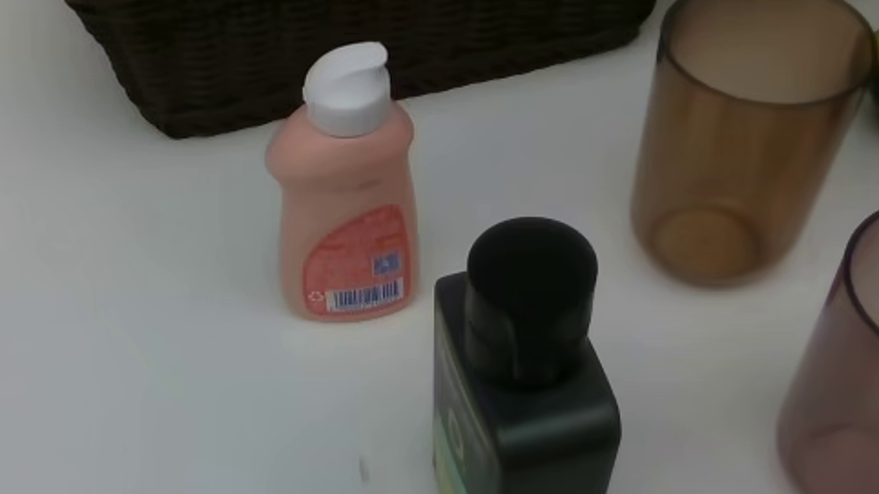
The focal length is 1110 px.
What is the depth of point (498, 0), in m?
0.492
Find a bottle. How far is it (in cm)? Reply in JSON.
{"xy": [526, 405], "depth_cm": 28.9}
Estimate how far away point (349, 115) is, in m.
0.369
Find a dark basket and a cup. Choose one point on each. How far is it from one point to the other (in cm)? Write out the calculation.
Dark basket: pixel (214, 31), depth ≈ 46.6 cm
Cup: pixel (765, 59), depth ≈ 41.0 cm
Gap in the image plane ≈ 20.8 cm
Depth gap = 46.6 − 41.0 = 5.6 cm
Total distance = √(gap in the image plane² + depth gap²) = √(20.8² + 5.6²) = 21.5 cm
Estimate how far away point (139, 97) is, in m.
0.504
